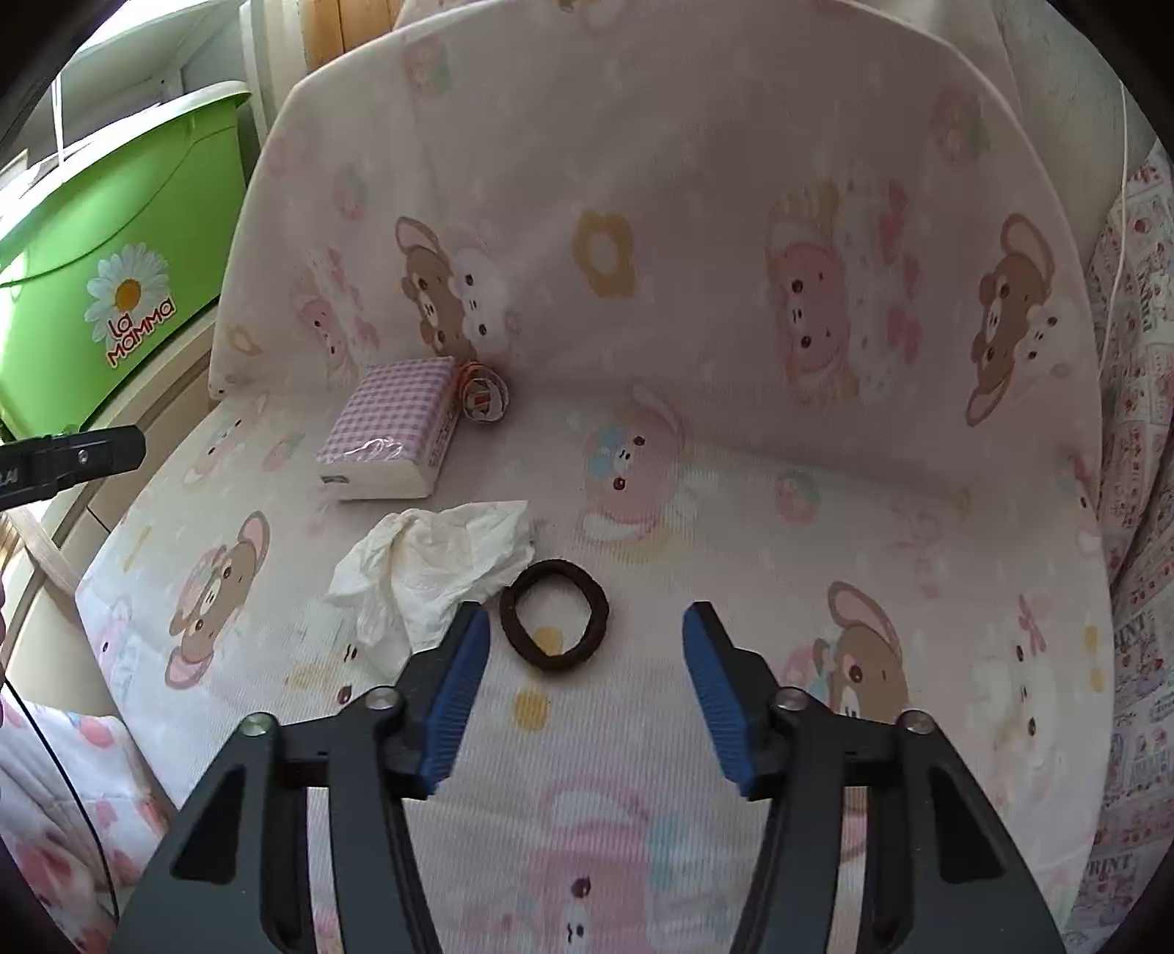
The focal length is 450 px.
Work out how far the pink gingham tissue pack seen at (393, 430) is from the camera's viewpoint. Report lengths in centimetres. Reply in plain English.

The pink gingham tissue pack seen at (393, 430) lies at roughly 17.4 centimetres from the camera.

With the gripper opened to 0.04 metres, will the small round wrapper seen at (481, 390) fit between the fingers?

yep

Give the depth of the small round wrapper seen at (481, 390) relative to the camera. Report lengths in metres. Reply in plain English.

The small round wrapper seen at (481, 390) lies at roughly 0.210 metres from the camera.

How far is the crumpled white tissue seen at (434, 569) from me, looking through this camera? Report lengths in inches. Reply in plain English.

From the lens, the crumpled white tissue seen at (434, 569) is about 5.8 inches away.

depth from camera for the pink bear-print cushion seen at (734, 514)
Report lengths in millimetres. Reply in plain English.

In this image, the depth of the pink bear-print cushion seen at (734, 514) is roughly 172 millimetres.

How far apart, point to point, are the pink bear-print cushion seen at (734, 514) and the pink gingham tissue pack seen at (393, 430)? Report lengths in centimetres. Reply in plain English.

distance from the pink bear-print cushion seen at (734, 514) to the pink gingham tissue pack seen at (393, 430) is roughly 14.3 centimetres

